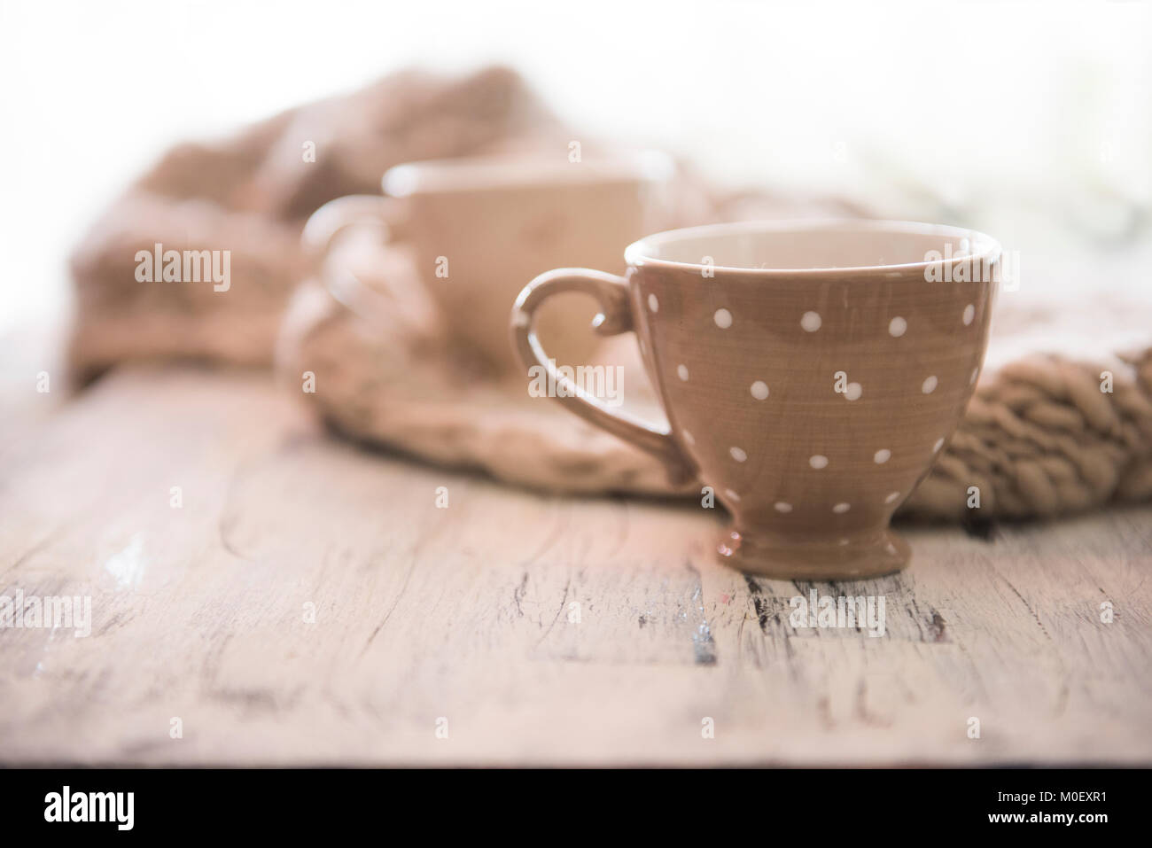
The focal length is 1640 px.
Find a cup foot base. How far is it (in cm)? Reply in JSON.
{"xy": [816, 556], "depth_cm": 46.8}
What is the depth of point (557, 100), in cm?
77.6
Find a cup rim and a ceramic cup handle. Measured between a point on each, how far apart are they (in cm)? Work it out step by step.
Cup rim: at (811, 225), depth ≈ 50.2 cm
Ceramic cup handle: at (603, 326), depth ≈ 47.7 cm
Difference across the image ≈ 7.2 cm
Depth difference = 50.2 − 47.7 = 2.5 cm
Total distance = √(difference across the image² + depth difference²) = √(7.2² + 2.5²) = 7.6 cm
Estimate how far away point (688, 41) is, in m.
0.760
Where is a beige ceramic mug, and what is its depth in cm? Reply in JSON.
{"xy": [795, 373], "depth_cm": 43.8}
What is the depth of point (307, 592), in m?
0.470
